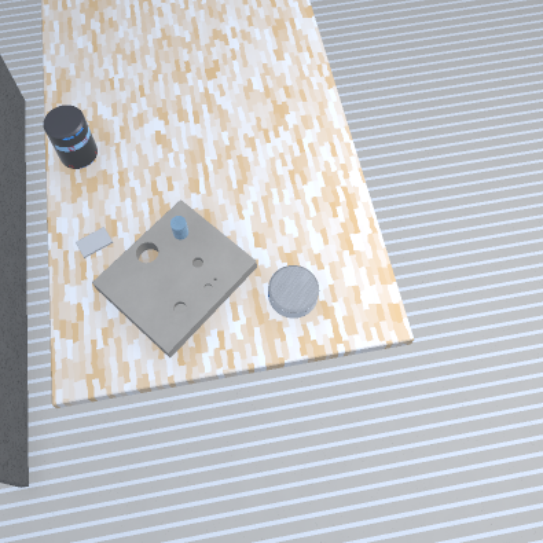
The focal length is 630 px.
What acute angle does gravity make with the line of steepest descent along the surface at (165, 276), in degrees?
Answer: 90
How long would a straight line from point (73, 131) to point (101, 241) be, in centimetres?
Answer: 20.1
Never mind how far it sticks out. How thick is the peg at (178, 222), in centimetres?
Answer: 2.8
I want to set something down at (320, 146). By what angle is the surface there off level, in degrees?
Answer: 0
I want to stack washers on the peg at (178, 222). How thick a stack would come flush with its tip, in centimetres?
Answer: 3.7
